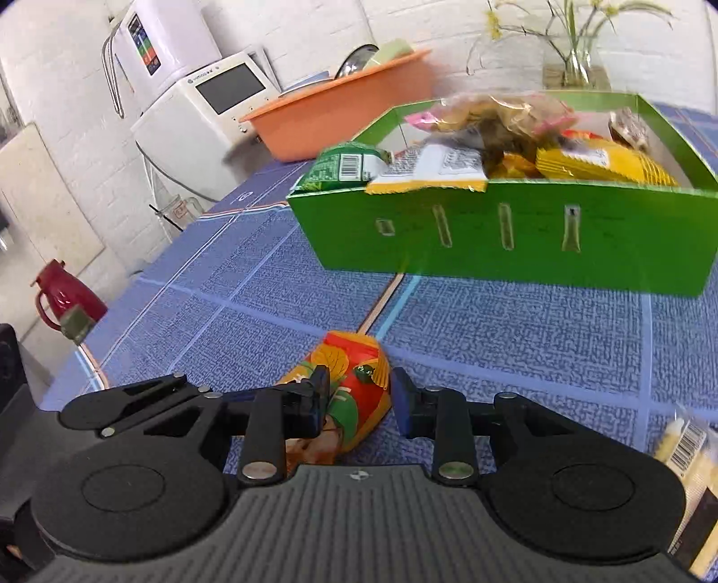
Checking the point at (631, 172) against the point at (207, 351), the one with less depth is the point at (631, 172).
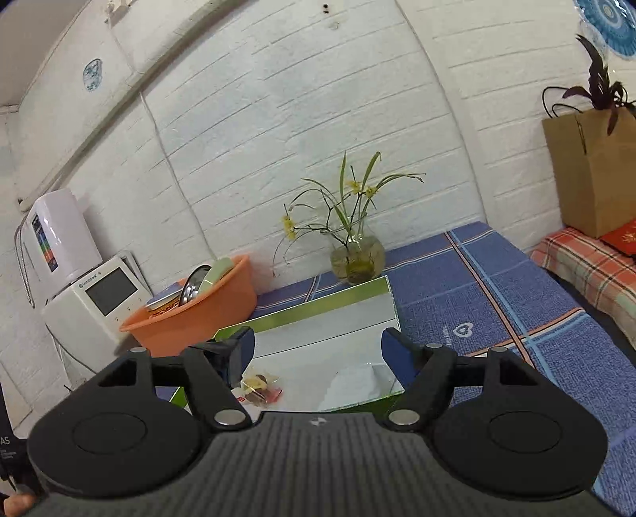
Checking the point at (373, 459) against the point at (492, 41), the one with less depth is the point at (373, 459).
